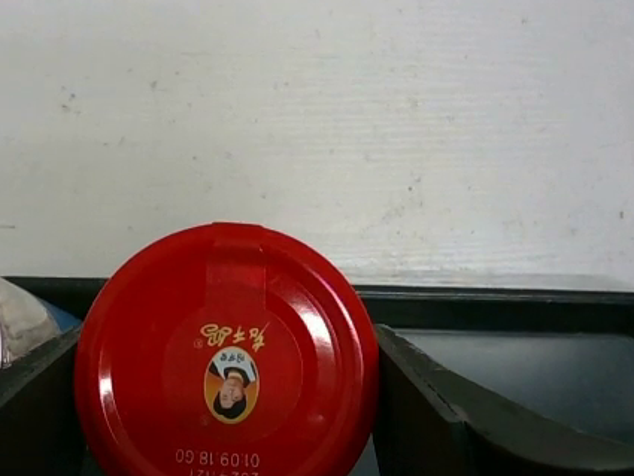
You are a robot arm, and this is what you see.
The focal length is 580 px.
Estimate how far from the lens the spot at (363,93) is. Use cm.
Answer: 29.8 centimeters
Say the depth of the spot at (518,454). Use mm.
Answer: 67 millimeters
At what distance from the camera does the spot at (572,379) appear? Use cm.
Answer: 27.1 centimeters
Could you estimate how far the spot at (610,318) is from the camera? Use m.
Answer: 0.269 meters
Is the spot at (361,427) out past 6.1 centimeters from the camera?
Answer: Yes
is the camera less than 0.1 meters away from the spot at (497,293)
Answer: No
